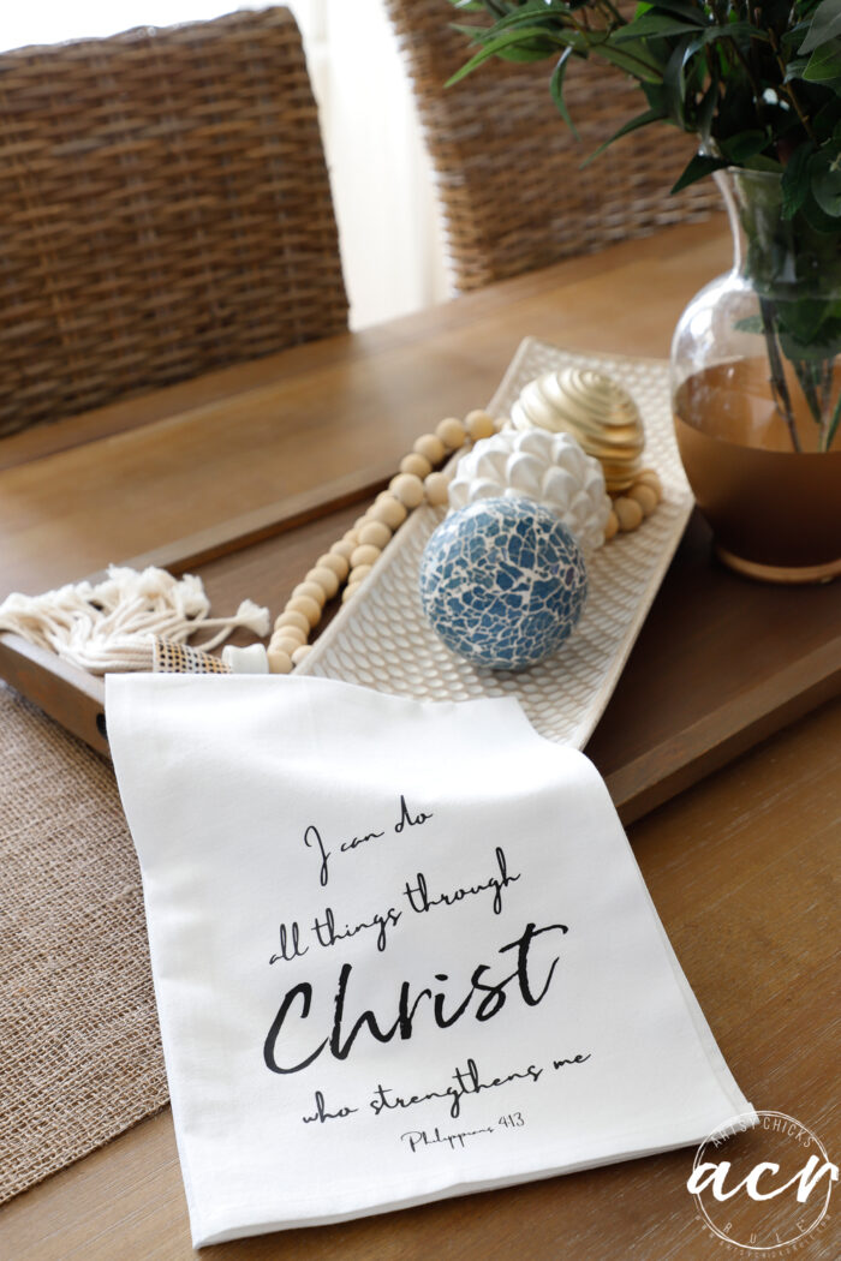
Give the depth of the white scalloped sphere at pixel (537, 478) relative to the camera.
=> 109.2 cm
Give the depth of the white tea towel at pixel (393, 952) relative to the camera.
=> 86.9 cm
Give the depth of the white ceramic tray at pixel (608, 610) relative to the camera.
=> 110.2 cm
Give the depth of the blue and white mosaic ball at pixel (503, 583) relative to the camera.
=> 101.0 cm
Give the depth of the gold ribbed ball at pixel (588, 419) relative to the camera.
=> 118.3 cm
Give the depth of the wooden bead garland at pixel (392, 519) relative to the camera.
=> 119.6 cm
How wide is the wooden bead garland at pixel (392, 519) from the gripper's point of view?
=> 2.5 cm
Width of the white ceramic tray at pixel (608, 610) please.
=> 15.4 cm
